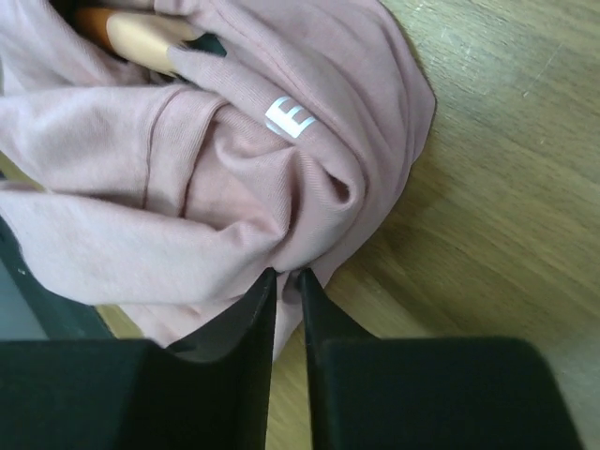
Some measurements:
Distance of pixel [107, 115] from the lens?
134 mm

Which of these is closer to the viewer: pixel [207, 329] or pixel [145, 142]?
pixel [207, 329]

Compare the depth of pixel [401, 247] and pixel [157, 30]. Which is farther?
pixel [401, 247]

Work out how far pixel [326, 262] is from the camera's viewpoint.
140 mm

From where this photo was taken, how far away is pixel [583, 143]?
115 mm

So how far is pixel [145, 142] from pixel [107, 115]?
16 mm

